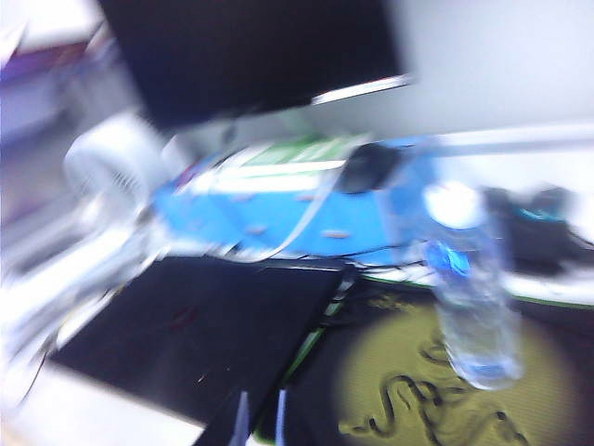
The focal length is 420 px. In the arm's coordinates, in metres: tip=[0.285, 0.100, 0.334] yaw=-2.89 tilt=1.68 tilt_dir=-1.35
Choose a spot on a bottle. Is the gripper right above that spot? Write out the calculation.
Bottle: at (473, 297)
Spot straight below the gripper: below the image
Gap right in the image: about 0.103 m
Gap up in the image: about 0.207 m
Image right, in the arm's axes = (cos(yaw), sin(yaw)) = (cos(-2.89), sin(-2.89)) = (-0.969, -0.249)
Image up, in the arm's axes = (-sin(yaw), cos(yaw)) = (0.249, -0.969)
Move = gap right * image right + gap up * image up = 0.103 * (-0.969, -0.249) + 0.207 * (0.249, -0.969) = (-0.048, -0.226) m
New position = tip + move = (0.285, 0.100) + (-0.048, -0.226) = (0.237, -0.126) m
Distance to move = sqrt((-0.048)^2 + (-0.226)^2) = 0.231 m
Lined up (within 0.02 m)? 0.231 >= 0.02, so no
